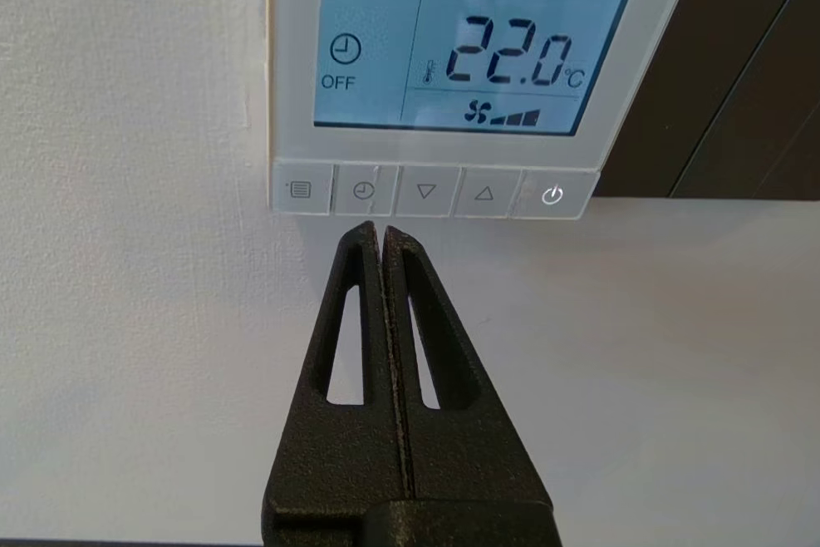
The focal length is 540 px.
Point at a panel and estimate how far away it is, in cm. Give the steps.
Position in the image: (294, 54)
Edges: (271, 86), (639, 86)
Size in pixels = 639 − 271 = 368 px
True size ≈ 8.5 cm
Depth = focal length × true size / size in pixels = 540 × 8.5 / 368 = 12.5 cm
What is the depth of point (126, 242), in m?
0.16
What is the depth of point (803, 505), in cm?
33.6
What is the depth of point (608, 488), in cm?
28.9
